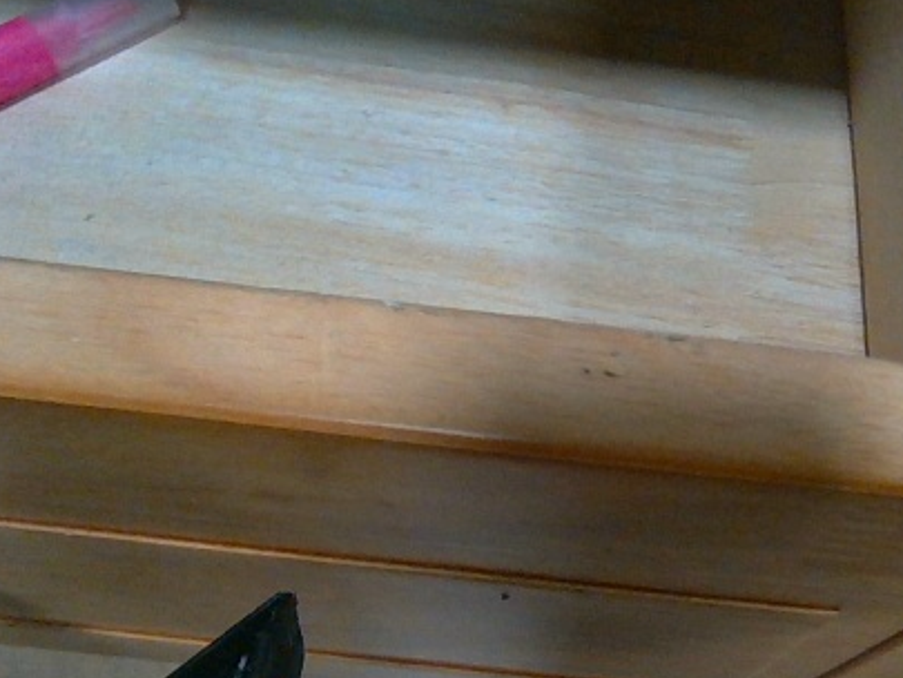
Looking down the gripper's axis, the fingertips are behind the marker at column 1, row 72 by 156 mm.
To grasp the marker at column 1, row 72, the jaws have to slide left.
